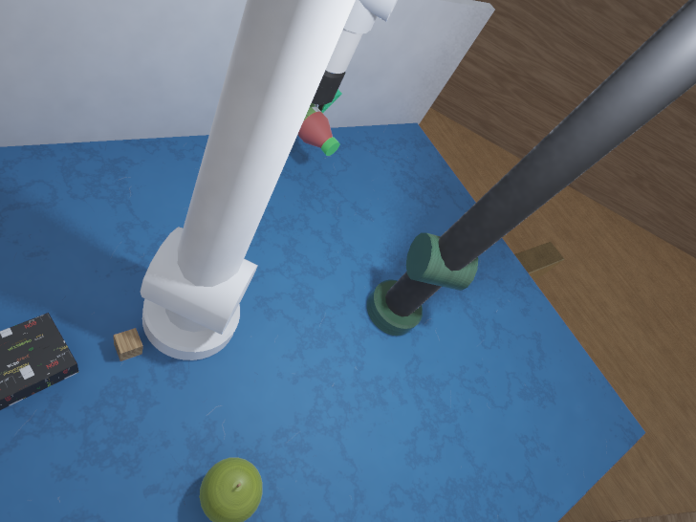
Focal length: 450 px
camera-to-block @ column 128, row 344 distance (cm): 52
sensor-to-box @ column 18, row 361 distance (cm): 47
the spot at pixel column 35, row 411 distance from lens (cm): 47
the spot at pixel column 50, row 355 depth estimate (cm): 48
